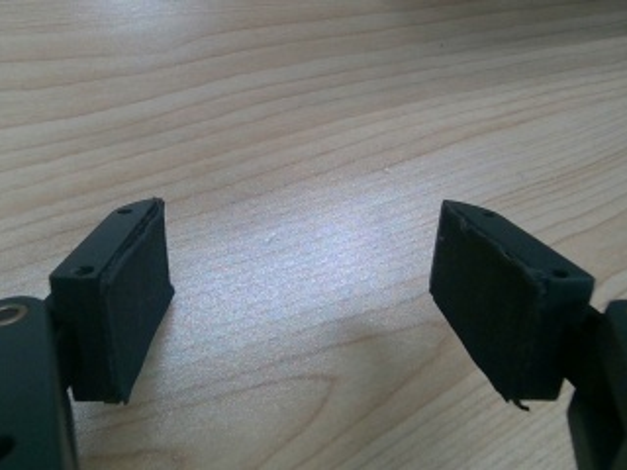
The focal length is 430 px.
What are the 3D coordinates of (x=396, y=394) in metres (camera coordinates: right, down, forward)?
(0.021, 0.041, 0.110)

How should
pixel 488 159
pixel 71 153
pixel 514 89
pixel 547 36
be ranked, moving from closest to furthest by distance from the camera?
pixel 71 153
pixel 488 159
pixel 514 89
pixel 547 36

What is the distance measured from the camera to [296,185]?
13.4 cm

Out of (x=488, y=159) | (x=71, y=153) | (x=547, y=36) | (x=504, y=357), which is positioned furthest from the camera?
(x=547, y=36)

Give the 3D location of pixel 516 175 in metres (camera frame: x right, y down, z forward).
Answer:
(0.075, -0.022, 0.165)

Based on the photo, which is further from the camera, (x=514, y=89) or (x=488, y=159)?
(x=514, y=89)

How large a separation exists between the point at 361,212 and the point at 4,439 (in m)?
0.108

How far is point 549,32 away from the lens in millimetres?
227

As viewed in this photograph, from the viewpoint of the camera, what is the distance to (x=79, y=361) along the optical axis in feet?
0.219

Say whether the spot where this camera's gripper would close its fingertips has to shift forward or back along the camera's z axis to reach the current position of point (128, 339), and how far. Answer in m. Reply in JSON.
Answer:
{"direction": "back", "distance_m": 0.039}

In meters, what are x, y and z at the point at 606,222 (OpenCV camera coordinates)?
(0.107, -0.005, 0.166)

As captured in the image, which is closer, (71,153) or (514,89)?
(71,153)

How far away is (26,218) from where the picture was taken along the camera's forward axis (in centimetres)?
10.4

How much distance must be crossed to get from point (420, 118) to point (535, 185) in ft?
0.162

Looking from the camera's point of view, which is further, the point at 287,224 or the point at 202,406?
the point at 287,224

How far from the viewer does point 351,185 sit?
14.0cm

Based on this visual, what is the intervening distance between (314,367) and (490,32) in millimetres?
187

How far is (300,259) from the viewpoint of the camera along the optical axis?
122mm

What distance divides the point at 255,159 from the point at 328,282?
0.046 meters

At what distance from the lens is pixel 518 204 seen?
158mm

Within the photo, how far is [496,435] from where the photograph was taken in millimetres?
113

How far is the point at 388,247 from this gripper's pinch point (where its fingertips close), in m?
0.031

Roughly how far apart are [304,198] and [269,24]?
0.273ft

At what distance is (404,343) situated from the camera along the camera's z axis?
11.8 centimetres

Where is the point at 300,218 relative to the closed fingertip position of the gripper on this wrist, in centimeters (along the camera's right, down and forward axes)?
(-0.4, -0.7, 1.6)

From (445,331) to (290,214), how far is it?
55mm

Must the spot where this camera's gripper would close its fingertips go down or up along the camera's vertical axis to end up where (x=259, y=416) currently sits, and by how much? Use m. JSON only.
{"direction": "down", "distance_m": 0.040}
